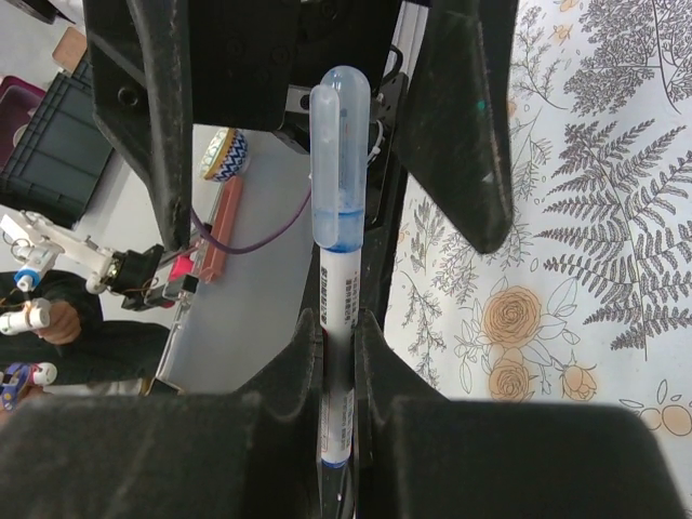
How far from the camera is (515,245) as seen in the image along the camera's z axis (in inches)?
11.15

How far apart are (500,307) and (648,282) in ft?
0.27

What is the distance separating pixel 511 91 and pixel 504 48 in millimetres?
251

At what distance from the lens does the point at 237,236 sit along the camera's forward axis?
71.9cm

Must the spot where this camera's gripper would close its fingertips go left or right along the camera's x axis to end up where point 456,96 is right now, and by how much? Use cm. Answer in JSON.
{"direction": "right", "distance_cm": 3.4}

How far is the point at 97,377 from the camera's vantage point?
97.4 centimetres

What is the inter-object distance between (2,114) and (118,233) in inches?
26.72

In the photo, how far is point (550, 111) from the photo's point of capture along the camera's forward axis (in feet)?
0.99

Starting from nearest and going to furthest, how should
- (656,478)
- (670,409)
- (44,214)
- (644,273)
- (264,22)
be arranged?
(656,478) < (264,22) < (670,409) < (644,273) < (44,214)

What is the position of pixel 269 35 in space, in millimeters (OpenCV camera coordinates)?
(-25, -76, 139)

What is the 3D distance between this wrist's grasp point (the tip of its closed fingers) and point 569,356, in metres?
0.15

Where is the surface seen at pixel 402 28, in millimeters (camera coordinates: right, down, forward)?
(72, -300, 537)

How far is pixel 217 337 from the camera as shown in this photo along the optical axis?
2.030 ft

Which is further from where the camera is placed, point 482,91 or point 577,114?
point 577,114

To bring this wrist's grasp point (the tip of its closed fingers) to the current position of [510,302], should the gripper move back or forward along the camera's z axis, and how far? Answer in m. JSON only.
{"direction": "forward", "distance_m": 0.121}

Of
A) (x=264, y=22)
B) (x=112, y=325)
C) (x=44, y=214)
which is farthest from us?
(x=44, y=214)

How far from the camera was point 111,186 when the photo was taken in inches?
82.80

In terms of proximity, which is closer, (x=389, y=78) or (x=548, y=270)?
(x=548, y=270)

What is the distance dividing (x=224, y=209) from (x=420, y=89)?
2.219ft

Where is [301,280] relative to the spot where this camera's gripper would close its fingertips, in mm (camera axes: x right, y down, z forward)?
(-51, 0, 344)

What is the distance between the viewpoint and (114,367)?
100.6 centimetres

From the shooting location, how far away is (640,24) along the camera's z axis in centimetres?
27.3

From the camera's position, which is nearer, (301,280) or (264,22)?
(264,22)

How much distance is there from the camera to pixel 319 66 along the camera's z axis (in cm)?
16.5

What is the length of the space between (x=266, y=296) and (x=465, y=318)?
1.030 ft

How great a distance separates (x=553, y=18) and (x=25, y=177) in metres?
2.23

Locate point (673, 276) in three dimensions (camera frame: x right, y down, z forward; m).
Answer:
(0.160, 0.006, 0.206)
